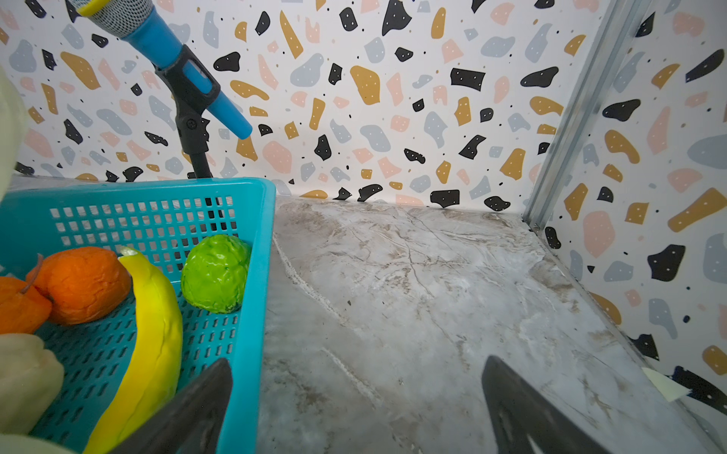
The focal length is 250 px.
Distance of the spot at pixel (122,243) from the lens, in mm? Approximately 268 millimetres
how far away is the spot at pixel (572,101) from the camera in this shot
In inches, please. Approximately 15.5 inches
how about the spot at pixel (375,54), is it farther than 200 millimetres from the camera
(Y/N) Y
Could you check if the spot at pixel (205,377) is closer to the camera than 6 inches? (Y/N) Y
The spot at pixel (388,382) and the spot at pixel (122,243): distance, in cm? Approximately 29.9 centimetres
